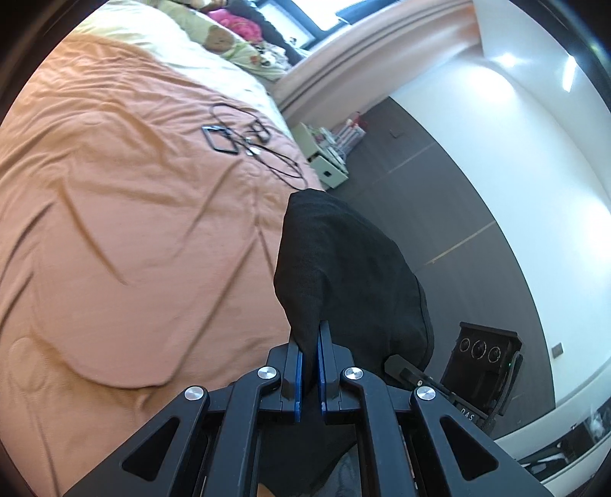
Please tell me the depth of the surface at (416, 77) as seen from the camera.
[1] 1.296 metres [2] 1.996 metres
[1]
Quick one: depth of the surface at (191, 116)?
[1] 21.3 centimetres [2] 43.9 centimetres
[2]
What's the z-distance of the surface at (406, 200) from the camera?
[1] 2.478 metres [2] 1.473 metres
[2]
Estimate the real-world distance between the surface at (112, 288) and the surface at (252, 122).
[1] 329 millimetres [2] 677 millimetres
[2]
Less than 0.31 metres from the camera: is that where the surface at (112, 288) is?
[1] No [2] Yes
[2]
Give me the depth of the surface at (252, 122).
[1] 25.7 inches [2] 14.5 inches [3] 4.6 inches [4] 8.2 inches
[1]
